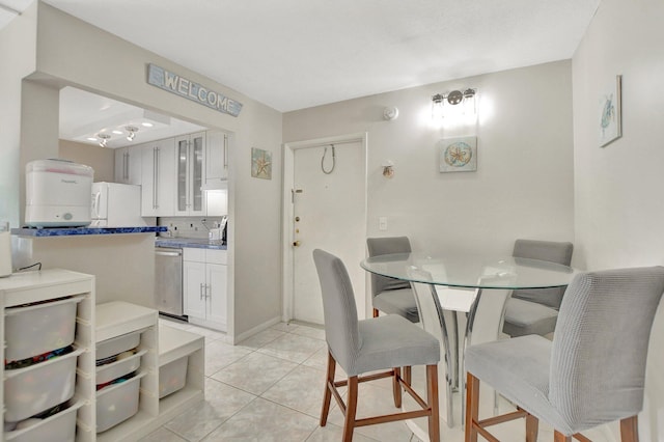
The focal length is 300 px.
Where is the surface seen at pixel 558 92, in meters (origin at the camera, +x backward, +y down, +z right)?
(-2.28, -0.98, 1.74)

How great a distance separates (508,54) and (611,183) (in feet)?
4.04

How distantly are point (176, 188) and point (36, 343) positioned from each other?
10.2 ft

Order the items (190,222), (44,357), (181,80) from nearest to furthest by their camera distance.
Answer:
1. (44,357)
2. (181,80)
3. (190,222)

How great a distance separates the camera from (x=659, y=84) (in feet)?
3.57

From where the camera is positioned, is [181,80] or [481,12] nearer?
[481,12]

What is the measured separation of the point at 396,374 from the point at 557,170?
6.36 feet

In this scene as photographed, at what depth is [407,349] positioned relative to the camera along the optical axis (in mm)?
1400

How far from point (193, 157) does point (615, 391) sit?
425 cm

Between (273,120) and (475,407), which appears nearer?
(475,407)

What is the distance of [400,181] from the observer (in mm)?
2842

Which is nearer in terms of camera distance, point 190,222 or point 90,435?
point 90,435

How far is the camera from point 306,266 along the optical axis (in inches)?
135

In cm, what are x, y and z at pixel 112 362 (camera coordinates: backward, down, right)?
(-156, 74, -115)

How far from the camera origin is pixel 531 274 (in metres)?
1.59

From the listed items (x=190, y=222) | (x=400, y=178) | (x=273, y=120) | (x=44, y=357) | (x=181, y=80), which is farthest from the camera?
(x=190, y=222)

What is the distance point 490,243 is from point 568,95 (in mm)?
1246

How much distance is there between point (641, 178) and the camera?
4.05ft

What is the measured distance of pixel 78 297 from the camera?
139 cm

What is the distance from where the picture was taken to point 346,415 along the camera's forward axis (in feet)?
4.58

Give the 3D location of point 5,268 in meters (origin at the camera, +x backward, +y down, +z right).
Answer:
(-1.32, 0.21, -1.44)

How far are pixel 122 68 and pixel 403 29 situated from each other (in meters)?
1.87

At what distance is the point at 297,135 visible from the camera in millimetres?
3389
